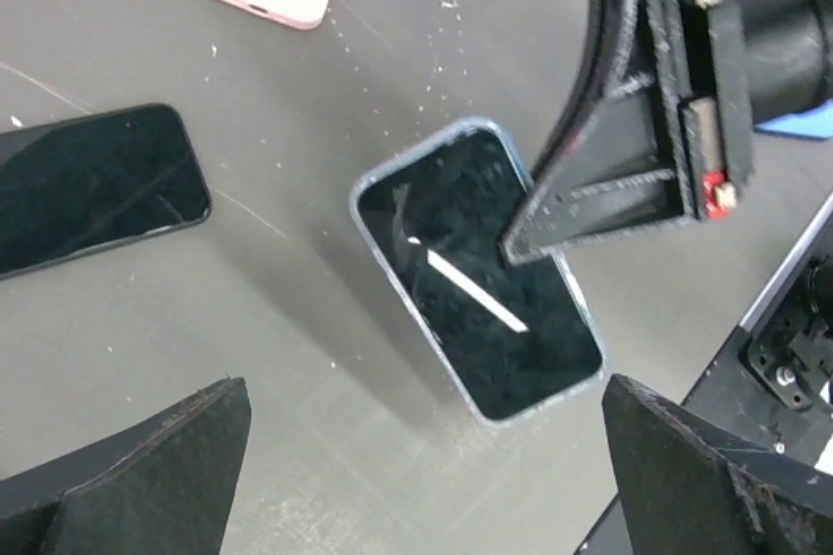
(1) To be horizontally centred in the wrist-camera photo, does the bare black phone need to move right or left?
Solution: right
(2) The bare black phone is where the phone case at column 582, row 301 has to end up. Which way does it move, left or right?
Solution: left
(3) which way does the bare black phone move in the image to get to the phone case at column 582, row 301, up or down?
Solution: down
(4) gripper goes 6.3 in forward, fingertips short of the phone case at column 582, row 301? (yes/no)
Solution: no
(5) If the gripper moves 10 in forward, will its fingertips undershoot the bare black phone? (yes/no)
Solution: no
